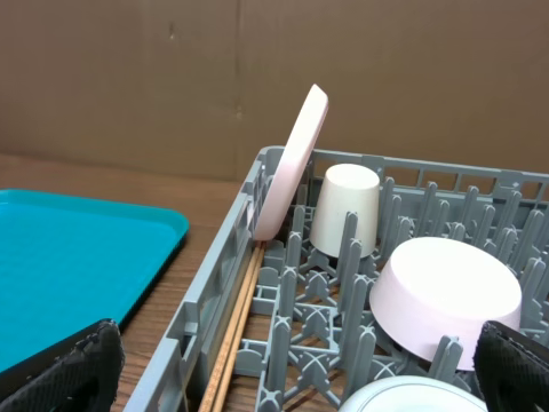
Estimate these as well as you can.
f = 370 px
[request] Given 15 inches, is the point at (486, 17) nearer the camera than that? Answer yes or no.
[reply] No.
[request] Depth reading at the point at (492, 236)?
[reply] About 19.5 inches from the camera.
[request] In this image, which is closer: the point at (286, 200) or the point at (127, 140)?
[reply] The point at (286, 200) sits closer.
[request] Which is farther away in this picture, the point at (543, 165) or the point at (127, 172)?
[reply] The point at (127, 172) is further away.
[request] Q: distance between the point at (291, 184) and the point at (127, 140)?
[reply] roughly 16.5 inches
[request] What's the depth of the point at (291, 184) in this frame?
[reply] Approximately 13.1 inches.
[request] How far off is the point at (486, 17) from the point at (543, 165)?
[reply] I'd say 9.7 inches.
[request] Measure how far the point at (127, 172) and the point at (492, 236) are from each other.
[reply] My estimate is 23.2 inches.
